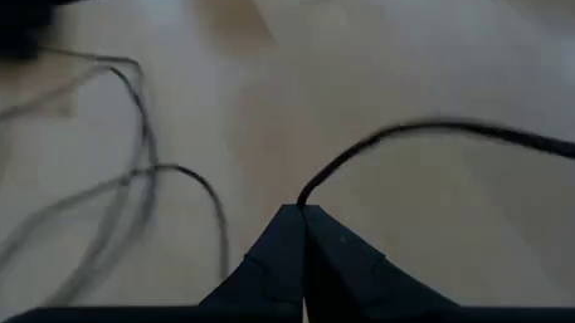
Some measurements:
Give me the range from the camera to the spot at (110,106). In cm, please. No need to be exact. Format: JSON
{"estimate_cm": 24}
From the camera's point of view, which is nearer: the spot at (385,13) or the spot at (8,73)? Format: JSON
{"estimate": "spot at (385,13)"}
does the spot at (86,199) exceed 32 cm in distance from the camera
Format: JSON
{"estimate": false}
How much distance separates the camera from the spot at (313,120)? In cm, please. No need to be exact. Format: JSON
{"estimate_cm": 20}
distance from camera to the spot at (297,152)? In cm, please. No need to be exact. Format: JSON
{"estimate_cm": 19}
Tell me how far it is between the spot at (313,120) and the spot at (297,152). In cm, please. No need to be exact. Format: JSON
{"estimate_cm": 2}
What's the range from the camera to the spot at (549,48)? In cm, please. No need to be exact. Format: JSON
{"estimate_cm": 19}
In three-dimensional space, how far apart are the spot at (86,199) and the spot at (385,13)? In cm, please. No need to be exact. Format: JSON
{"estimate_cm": 19}
